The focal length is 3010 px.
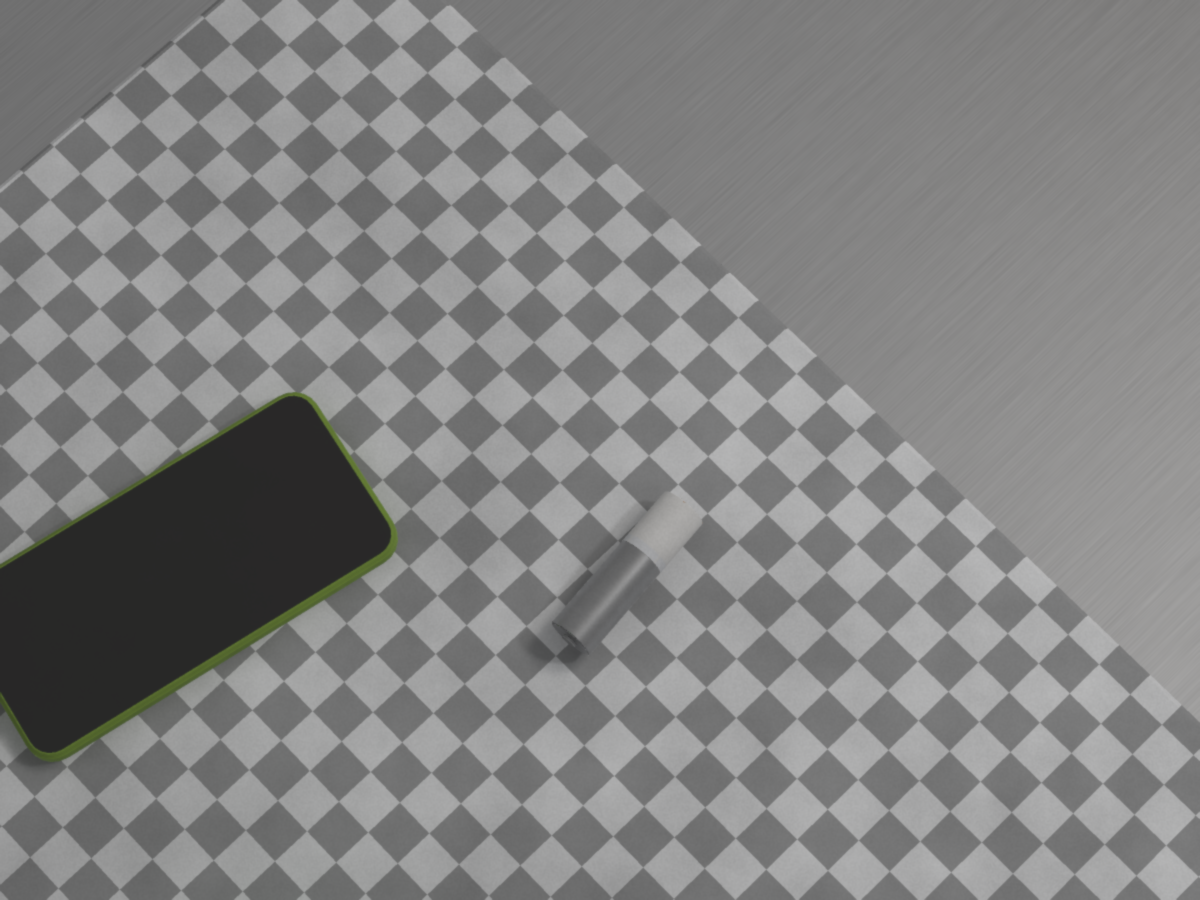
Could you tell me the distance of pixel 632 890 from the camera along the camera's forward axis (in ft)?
3.54

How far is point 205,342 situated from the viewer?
3.740 ft

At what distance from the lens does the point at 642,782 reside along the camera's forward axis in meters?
1.09

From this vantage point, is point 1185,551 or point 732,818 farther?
point 1185,551

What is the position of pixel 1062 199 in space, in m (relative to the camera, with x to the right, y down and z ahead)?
(0.310, -0.168, 2.021)

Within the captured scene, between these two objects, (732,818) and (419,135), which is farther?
(419,135)

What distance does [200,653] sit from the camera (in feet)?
3.60

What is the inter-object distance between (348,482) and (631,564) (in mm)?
111

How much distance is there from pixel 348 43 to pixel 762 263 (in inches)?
33.87

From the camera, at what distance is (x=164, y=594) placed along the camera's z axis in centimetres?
110.3

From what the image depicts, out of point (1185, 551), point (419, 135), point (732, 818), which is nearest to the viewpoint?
point (732, 818)

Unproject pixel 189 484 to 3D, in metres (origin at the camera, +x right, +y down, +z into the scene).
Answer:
(-0.152, 0.013, 1.115)

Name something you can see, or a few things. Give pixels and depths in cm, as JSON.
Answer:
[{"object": "battery", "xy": [627, 573], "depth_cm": 109.3}]

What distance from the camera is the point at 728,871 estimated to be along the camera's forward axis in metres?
1.08

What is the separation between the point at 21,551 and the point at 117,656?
5.5 cm

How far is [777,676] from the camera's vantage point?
3.609ft

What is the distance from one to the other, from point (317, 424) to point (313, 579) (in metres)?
0.06

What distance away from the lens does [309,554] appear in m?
1.11
